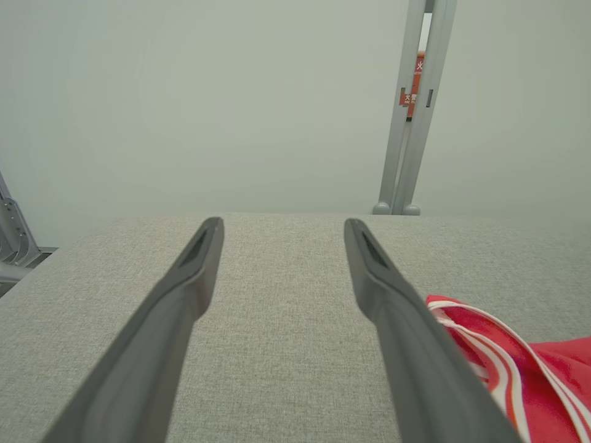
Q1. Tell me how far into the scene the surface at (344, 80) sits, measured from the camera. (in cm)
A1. 60.3 cm

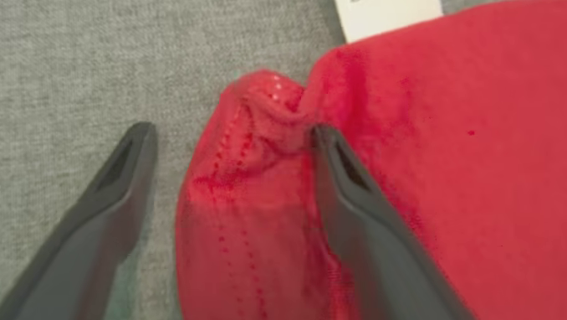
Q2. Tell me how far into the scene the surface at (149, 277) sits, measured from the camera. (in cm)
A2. 8.9 cm

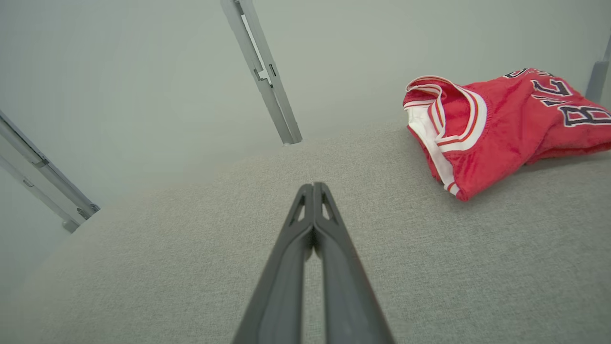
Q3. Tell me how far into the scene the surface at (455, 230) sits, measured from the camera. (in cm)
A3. 23.0 cm

